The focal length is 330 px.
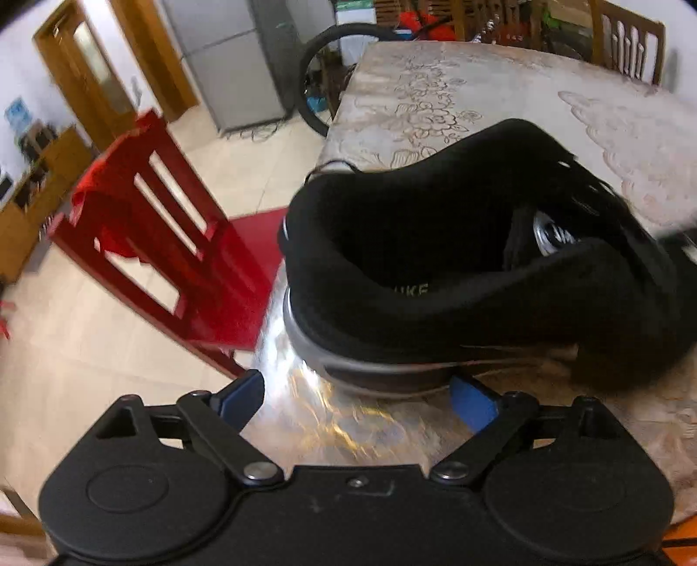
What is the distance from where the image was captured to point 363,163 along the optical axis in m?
0.302

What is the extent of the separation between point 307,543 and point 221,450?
0.034 metres

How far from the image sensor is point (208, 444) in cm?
6.5

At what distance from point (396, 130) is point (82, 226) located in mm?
502

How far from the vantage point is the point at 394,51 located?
0.494 meters

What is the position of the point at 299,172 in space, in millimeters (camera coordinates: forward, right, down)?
(1549, -292, -637)

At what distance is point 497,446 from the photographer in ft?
0.216

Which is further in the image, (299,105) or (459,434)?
(299,105)

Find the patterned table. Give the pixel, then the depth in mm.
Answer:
(500,82), 380 mm

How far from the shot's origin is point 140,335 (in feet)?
3.939

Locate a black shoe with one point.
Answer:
(458,261)

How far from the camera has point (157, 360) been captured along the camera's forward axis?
111.8 centimetres

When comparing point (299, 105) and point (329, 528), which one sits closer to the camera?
point (329, 528)

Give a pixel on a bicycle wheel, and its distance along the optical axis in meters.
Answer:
[330, 70], 1.488 meters

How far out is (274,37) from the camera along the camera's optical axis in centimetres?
141.1

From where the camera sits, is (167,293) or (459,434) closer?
(459,434)

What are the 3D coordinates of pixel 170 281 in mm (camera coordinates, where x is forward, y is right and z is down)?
(622, -406, -33)

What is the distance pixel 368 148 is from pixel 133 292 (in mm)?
494

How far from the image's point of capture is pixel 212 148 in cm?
188.8

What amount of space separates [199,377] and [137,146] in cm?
83.4

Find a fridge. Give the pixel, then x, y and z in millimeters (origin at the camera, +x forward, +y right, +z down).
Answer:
(235, 57), at (1421, -719, -1417)

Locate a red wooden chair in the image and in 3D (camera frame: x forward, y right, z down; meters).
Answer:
[174,243], at (0.610, -0.394, -0.115)
